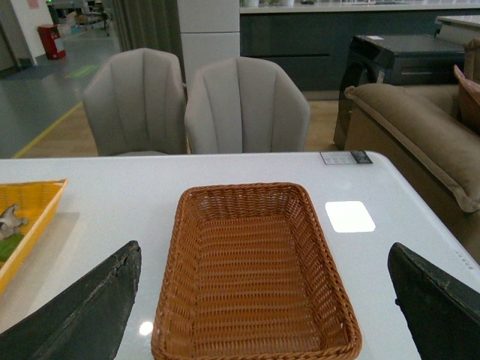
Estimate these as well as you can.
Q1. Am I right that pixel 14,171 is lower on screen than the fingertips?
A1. No

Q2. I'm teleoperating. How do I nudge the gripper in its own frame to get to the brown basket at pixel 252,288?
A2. Right: 11 millimetres / down: 306 millimetres / forward: 246 millimetres

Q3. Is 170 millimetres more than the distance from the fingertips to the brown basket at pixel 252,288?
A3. No

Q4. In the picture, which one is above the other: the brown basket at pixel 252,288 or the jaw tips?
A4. The jaw tips

